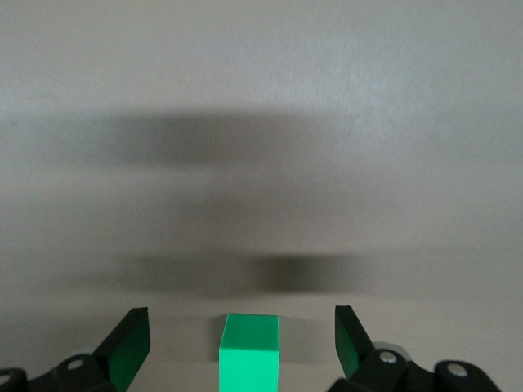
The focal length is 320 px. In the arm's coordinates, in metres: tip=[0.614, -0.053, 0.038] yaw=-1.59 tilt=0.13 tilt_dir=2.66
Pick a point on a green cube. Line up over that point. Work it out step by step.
Green cube: at (251, 342)
Going straight down, the gripper lands at: (249, 277)
Error right in the image ≈ 0.003 m
Error up in the image ≈ -0.029 m
Image right, in the arm's axes = (cos(yaw), sin(yaw)) = (cos(-1.59), sin(-1.59)) = (-0.019, -1.000)
Image up, in the arm's axes = (-sin(yaw), cos(yaw)) = (1.000, -0.019)
Move = error right · image right + error up · image up = 0.003 · (-0.019, -1.000) + (-0.029) · (1.000, -0.019) = (-0.029, -0.002) m
New position = tip + move = (0.614, -0.053) + (-0.029, -0.002) = (0.585, -0.055) m
Distance to move = √((-0.029)² + (-0.002)²) = 0.029 m
Lined up already (within 0.02 m)? 0.029 ≥ 0.02, so no
